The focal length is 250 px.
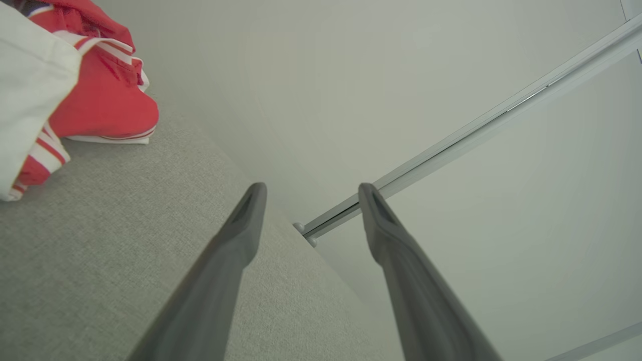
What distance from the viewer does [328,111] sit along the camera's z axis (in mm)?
664

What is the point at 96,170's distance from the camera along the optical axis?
0.695 ft

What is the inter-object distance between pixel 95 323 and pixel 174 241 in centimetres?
8.8

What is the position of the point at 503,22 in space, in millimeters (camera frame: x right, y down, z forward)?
(444, -372, 568)

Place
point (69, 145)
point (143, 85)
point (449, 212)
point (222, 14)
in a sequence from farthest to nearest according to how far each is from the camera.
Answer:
point (449, 212) > point (222, 14) > point (143, 85) > point (69, 145)

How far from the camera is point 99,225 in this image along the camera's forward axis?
0.189 metres

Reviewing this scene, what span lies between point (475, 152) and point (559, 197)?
1.056 ft

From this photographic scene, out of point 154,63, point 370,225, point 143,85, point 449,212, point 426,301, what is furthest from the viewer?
point 449,212

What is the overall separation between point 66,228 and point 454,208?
838 mm

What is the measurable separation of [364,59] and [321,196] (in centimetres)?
40.1

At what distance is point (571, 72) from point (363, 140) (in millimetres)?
539

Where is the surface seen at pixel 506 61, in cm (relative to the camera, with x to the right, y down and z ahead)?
(47.2, -28.9, 60.0)

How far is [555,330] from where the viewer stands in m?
0.933

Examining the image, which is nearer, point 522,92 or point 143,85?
point 143,85

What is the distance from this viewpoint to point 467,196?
0.736 m

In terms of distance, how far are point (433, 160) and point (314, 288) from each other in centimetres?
50.8

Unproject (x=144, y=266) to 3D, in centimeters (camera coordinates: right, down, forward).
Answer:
(-14.6, 7.5, 20.1)

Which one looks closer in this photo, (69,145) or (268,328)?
(69,145)

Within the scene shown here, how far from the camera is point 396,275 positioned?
6.9cm

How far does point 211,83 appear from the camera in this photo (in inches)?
25.54

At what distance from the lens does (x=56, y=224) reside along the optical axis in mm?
166

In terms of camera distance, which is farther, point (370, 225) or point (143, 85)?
point (143, 85)

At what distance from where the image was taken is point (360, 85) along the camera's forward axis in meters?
0.636
